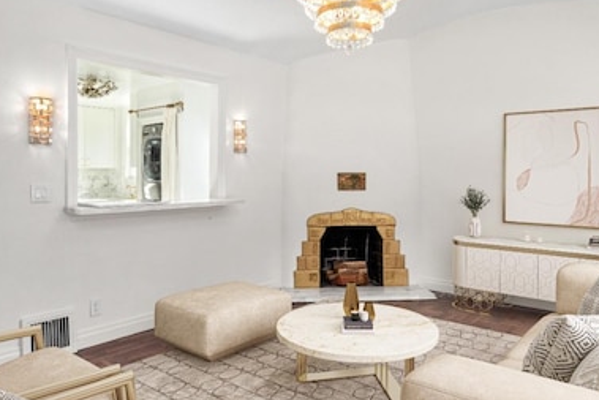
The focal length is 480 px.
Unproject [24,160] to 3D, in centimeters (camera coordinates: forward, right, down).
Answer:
(337, -199, -29)

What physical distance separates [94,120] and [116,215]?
3.97m

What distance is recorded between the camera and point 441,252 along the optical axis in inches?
224

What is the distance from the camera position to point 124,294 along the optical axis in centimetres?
407

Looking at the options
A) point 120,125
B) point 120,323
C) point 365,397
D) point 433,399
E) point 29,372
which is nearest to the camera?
point 433,399

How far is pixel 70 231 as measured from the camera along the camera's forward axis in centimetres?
368

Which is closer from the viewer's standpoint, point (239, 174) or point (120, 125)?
point (239, 174)

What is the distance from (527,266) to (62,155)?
429 centimetres

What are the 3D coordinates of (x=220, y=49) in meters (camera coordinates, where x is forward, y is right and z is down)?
(4.92, -0.82, -1.55)

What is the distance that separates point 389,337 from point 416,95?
361 cm

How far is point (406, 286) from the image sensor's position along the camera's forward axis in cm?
573

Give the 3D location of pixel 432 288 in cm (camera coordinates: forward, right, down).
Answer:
(574, 152, 102)

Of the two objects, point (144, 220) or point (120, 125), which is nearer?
point (144, 220)

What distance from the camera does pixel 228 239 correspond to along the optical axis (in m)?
5.11

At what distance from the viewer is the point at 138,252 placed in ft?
13.8

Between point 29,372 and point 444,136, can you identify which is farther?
point 444,136

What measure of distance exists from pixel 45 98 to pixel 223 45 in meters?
2.03

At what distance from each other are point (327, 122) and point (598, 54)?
2.69 meters

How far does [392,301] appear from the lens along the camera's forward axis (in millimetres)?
5307

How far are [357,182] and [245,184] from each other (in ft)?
4.44

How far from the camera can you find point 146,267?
4279 millimetres

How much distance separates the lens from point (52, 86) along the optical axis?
3.50 metres

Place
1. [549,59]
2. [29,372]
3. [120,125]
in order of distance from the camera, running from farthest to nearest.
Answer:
[120,125], [549,59], [29,372]
